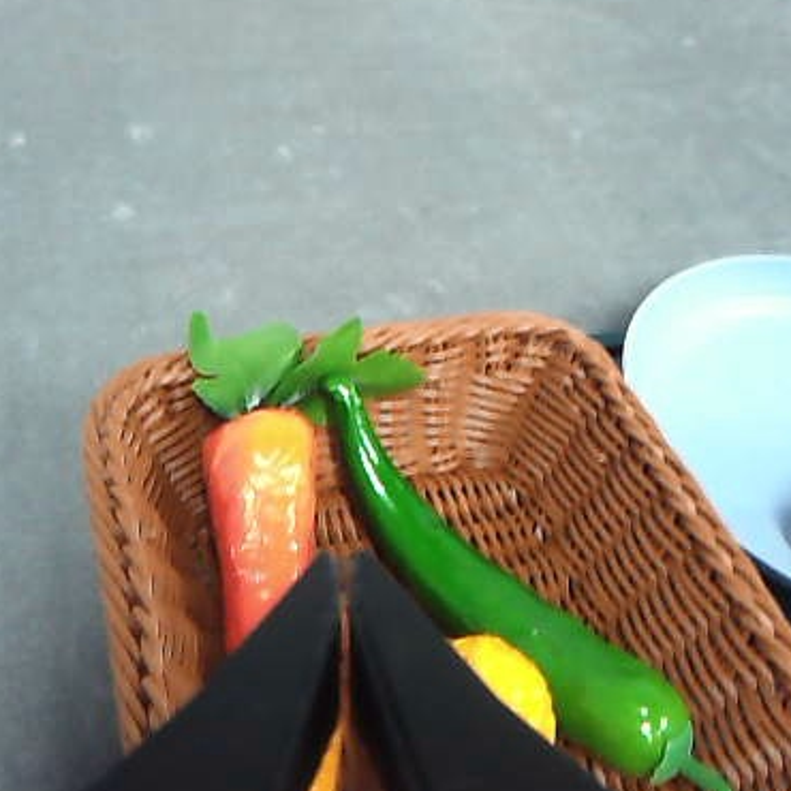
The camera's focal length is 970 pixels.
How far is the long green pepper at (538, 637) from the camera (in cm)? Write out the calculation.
Physical span ≈ 14.7 cm
Opposite edges: (341, 449), (683, 775)
Span in pixels = √((683 - 341)² + (775 - 449)²) = 472 px
Depth = focal length · physical span / span in pixels = 970 · 14.7 / 472 = 30.2 cm
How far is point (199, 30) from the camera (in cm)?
65.2
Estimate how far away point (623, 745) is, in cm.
28.9
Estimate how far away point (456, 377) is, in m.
0.38
